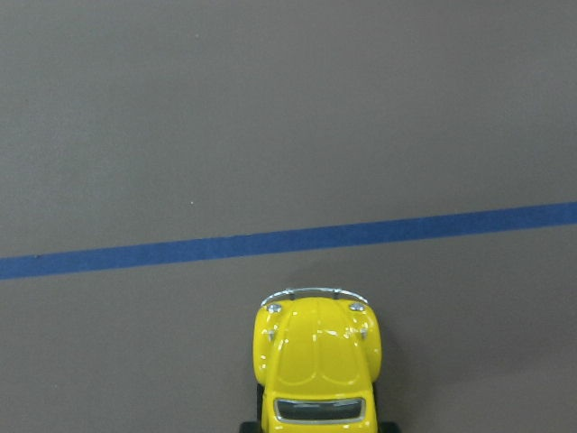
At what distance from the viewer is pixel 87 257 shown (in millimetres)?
193

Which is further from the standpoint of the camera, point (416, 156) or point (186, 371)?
point (416, 156)

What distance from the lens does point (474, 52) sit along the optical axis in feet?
0.71

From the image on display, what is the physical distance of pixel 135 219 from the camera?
197 millimetres

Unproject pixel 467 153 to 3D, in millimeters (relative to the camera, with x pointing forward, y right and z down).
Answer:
(201, 86, -31)

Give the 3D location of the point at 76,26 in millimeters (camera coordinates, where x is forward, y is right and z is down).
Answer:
(230, -117, -106)

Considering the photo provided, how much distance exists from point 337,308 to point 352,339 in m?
0.01

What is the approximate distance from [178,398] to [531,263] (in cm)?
16.4

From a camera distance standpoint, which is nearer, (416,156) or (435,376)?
(435,376)

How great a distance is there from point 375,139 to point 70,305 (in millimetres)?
161

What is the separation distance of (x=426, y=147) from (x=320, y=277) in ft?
0.27

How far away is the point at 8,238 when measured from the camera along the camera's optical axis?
197 millimetres

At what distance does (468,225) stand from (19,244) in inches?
8.22

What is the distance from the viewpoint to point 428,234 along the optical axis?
0.627 feet

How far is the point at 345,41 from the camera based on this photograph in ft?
0.73

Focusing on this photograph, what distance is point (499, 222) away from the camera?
0.19 metres

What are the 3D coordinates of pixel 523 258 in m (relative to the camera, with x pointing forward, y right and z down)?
(0.187, 0.105, 0.018)

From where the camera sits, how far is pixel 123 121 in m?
0.21

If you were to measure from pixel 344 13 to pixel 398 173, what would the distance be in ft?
0.31

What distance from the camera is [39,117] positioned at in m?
0.21
